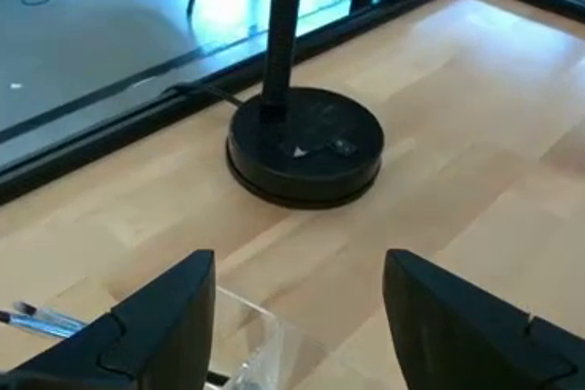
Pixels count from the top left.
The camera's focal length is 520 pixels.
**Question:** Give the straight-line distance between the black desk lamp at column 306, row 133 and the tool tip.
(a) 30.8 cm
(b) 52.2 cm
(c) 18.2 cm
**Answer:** a

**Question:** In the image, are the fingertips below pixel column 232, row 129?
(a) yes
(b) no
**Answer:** a

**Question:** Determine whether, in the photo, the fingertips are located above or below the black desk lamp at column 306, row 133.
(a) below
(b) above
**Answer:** a

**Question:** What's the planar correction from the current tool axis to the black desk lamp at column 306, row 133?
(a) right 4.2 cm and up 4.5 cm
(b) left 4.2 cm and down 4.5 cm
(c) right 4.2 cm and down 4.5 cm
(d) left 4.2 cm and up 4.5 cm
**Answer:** c

